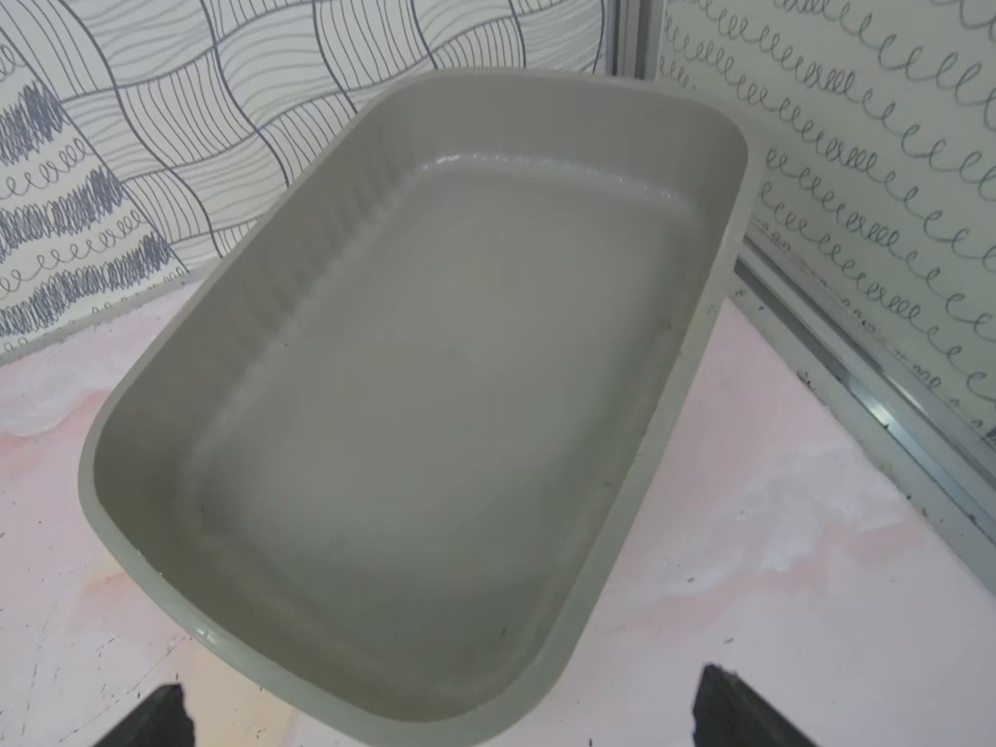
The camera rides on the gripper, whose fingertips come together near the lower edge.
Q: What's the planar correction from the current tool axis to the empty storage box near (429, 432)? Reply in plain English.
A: Move 8 mm to the left and 62 mm down.
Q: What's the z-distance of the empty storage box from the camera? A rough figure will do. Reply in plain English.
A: I'd say 304 mm.
